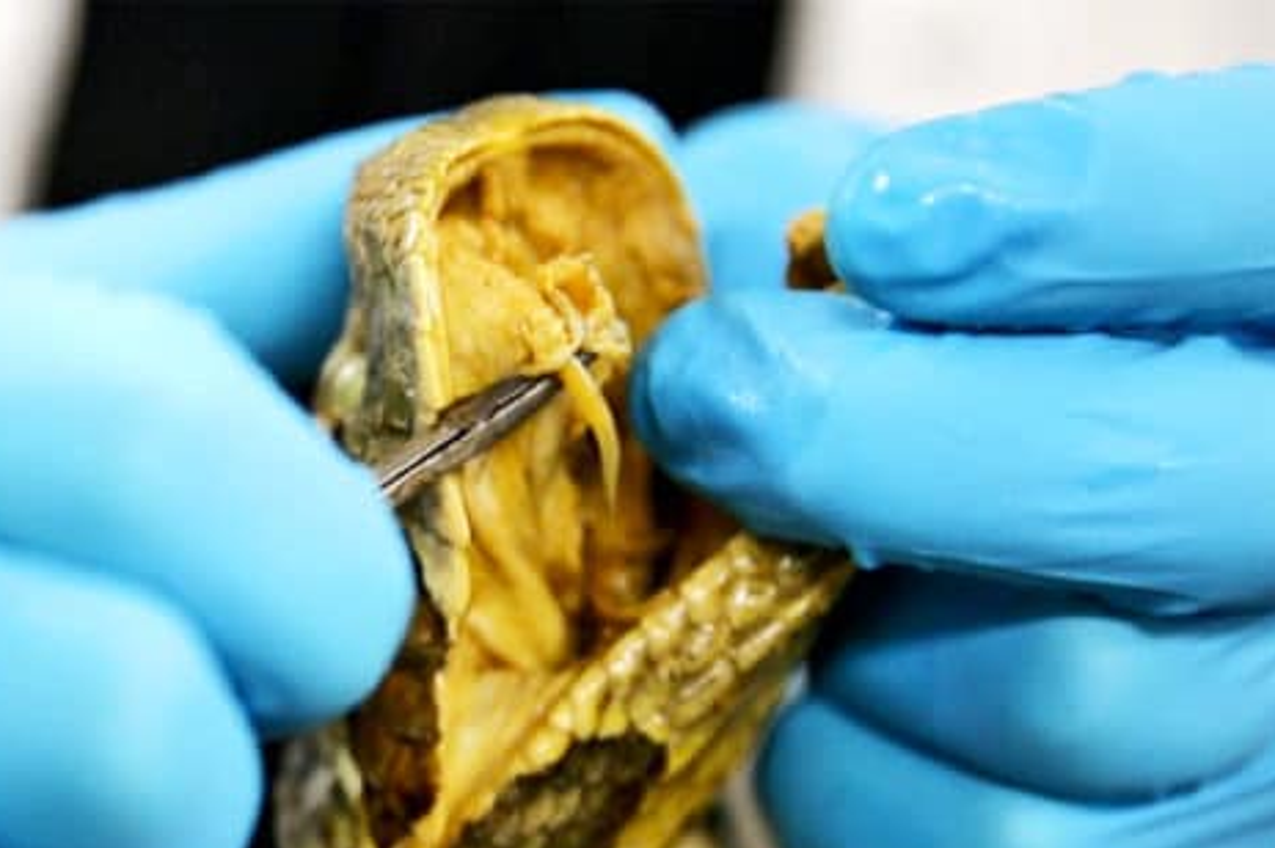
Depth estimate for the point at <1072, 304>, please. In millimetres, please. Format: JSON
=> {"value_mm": 236}
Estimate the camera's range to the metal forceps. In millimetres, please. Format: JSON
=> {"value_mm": 221}
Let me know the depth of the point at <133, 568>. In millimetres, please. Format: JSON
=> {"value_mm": 202}
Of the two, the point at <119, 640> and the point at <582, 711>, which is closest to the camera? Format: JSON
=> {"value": "point at <119, 640>"}
